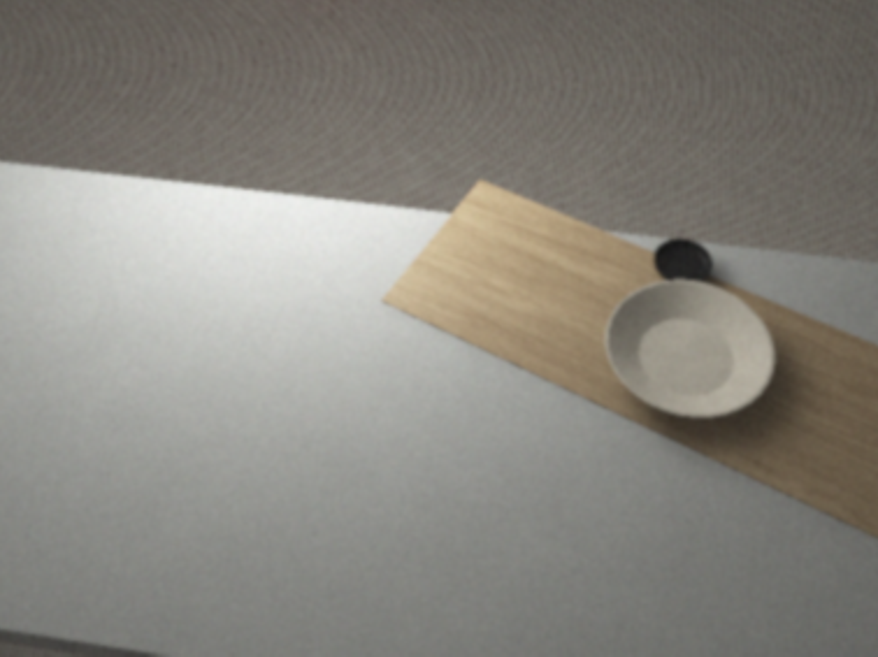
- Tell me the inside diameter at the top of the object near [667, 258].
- 0.06 m
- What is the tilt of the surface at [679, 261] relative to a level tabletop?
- 1 degree
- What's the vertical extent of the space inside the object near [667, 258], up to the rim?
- 0.01 m
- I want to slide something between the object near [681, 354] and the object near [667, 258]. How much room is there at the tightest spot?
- 0.01 m
